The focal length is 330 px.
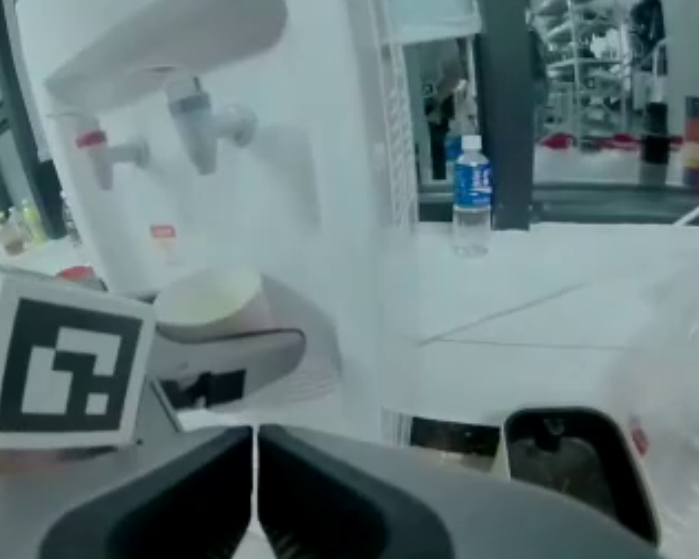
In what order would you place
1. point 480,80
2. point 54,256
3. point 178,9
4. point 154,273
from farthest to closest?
point 54,256 → point 480,80 → point 154,273 → point 178,9

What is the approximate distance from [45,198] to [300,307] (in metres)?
1.519

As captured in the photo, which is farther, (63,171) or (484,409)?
(484,409)

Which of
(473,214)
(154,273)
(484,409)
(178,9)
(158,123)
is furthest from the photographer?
(473,214)

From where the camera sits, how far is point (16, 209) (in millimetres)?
1026

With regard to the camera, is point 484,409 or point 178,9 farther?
point 484,409

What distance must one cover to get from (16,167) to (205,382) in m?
1.926

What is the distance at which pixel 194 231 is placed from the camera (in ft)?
0.837

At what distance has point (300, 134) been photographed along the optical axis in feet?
0.641

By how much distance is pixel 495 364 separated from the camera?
1.554 feet

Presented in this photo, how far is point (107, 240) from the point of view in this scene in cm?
26.7

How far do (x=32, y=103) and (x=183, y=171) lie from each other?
1465mm

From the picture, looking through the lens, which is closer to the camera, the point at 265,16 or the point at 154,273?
the point at 265,16

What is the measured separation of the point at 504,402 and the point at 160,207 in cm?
52.3

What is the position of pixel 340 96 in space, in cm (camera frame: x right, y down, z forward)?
(-0.1, -9.0, 15.5)

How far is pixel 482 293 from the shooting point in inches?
21.44

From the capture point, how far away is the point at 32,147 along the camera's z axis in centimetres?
93.2

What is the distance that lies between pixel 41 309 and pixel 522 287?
598 mm

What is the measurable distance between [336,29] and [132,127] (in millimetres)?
194

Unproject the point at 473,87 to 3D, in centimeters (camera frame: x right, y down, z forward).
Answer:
(30.3, -42.7, 72.0)

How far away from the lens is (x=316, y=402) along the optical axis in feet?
0.911

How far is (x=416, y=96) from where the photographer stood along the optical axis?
0.884m

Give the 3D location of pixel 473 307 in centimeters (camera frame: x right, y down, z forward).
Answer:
(19.0, 4.2, 52.5)
